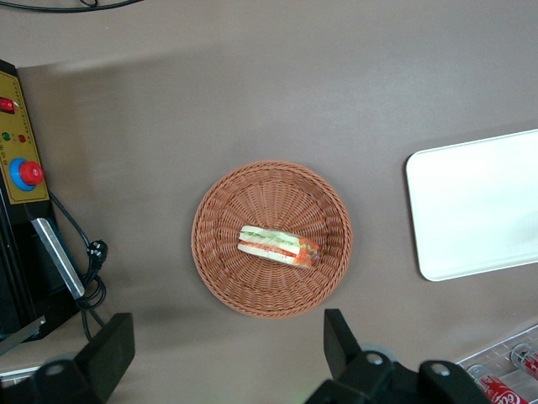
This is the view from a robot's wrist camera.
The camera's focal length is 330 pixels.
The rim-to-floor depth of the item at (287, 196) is 45 millimetres.
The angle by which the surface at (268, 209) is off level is 1 degree.
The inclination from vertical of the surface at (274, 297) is 38 degrees.
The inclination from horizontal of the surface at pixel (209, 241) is 57 degrees.
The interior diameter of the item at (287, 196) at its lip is 272 millimetres.
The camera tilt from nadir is 5 degrees.
